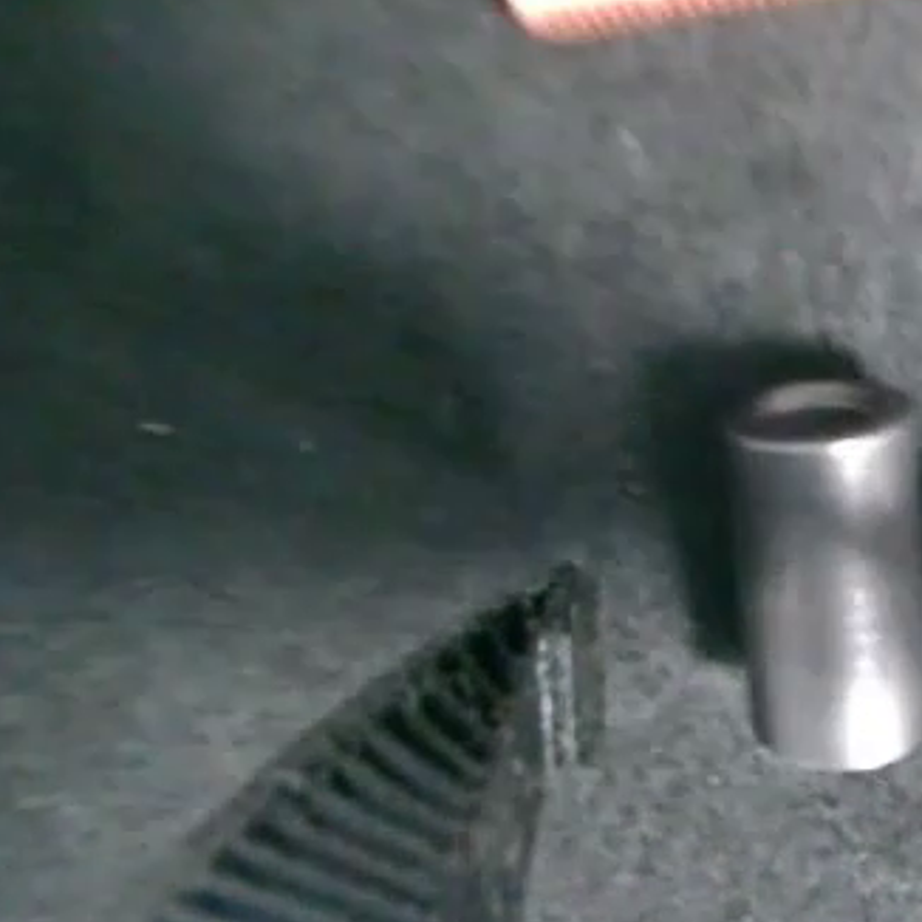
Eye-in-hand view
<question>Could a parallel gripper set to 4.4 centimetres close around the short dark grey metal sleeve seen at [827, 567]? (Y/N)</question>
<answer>Y</answer>
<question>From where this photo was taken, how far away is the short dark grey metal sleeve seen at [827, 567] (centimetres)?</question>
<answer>12.4 centimetres</answer>
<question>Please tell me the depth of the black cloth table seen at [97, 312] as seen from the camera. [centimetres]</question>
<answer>13.7 centimetres</answer>
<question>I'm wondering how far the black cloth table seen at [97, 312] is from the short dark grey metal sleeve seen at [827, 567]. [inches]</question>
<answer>3.2 inches</answer>
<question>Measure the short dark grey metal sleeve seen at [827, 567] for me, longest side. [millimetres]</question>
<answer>40 millimetres</answer>
